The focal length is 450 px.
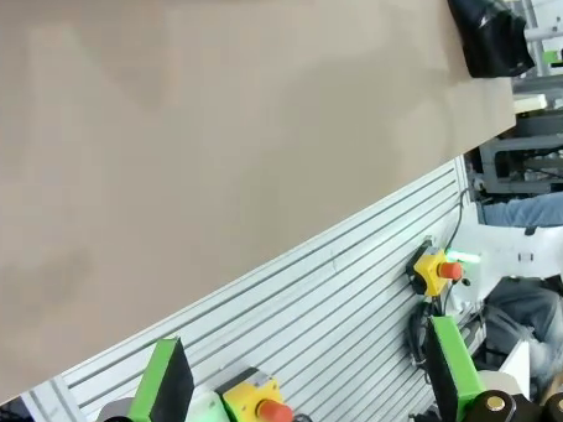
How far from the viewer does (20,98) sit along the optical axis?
320mm

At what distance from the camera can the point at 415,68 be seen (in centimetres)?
68.9

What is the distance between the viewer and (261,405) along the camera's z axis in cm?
58.4

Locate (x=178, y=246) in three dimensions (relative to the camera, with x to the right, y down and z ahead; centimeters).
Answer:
(-9.9, 3.4, 42.5)

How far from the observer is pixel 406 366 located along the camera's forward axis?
3.061ft

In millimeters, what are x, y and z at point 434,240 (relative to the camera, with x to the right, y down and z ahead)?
(350, 68, 989)

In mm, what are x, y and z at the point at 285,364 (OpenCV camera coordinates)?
(5, 249, 705)

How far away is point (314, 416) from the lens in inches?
29.69

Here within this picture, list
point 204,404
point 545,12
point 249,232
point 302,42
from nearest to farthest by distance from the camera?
point 249,232, point 302,42, point 204,404, point 545,12

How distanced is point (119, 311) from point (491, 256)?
2.698 ft

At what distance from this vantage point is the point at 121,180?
0.384 m

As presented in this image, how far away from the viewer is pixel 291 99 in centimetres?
51.4

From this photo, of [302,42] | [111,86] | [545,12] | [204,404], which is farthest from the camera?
[545,12]

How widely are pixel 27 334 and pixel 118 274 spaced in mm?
99

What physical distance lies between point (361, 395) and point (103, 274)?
64.2 centimetres

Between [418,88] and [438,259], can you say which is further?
[438,259]

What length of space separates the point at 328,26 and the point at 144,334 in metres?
0.465

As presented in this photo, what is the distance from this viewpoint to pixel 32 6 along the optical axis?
0.318 metres

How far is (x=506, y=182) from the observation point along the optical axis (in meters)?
2.620

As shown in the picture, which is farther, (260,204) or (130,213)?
(260,204)

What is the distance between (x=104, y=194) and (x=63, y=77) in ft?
0.358

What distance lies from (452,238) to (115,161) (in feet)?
2.676

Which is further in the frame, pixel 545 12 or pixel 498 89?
pixel 545 12
